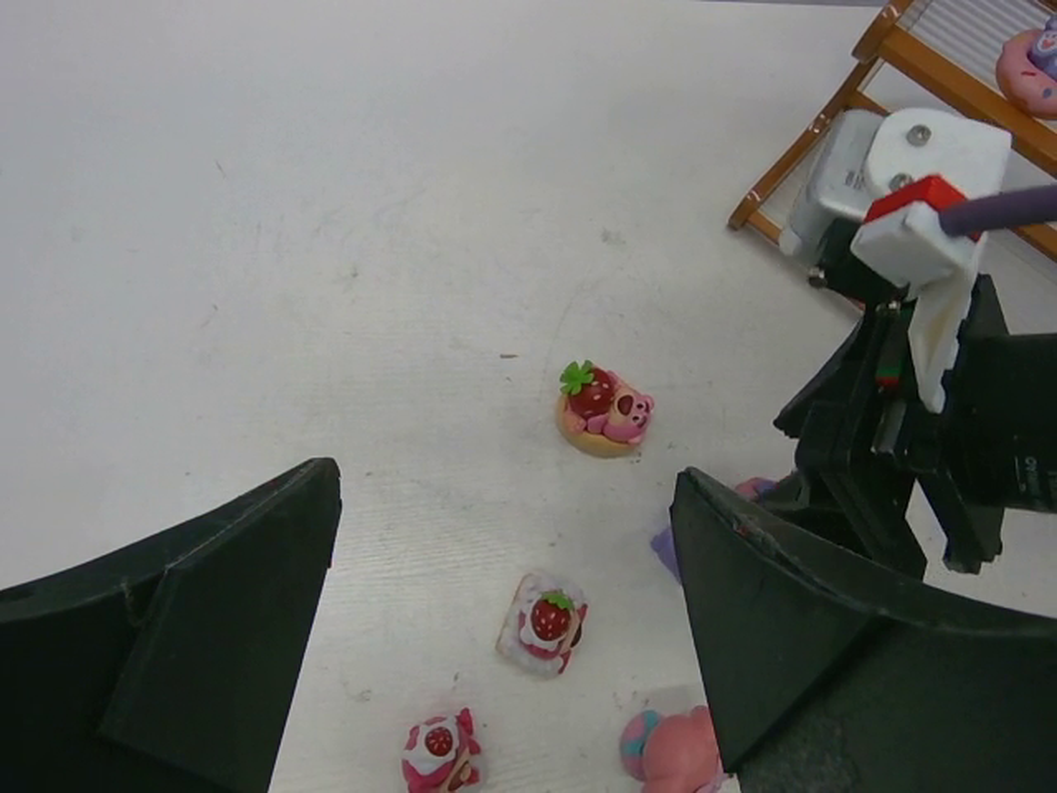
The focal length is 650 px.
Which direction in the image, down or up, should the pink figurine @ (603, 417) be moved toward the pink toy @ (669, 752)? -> down
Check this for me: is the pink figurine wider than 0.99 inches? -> Yes
